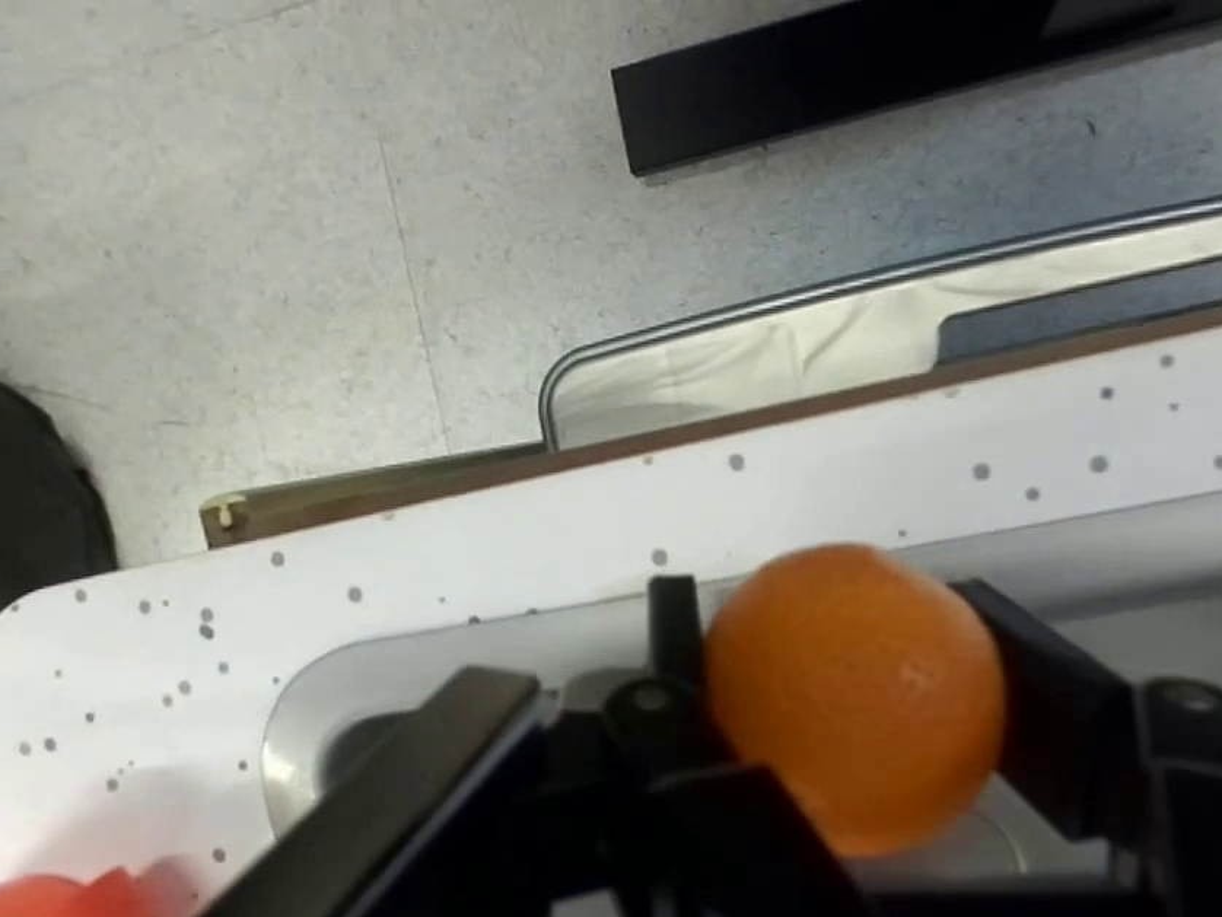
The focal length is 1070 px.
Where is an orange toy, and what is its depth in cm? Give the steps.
Location: (850, 653)
Opposite edges: (751, 577), (974, 800)
Size in the image = sqrt((974 - 751)**2 + (800 - 577)**2) = 315 px
Physical size ~ 4.1 cm
Distance from the camera = focal length * physical size / size in the image = 1070 * 4.1 / 315 = 13.9 cm
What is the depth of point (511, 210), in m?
0.782
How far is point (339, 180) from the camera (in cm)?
80.7
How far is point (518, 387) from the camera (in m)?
0.795
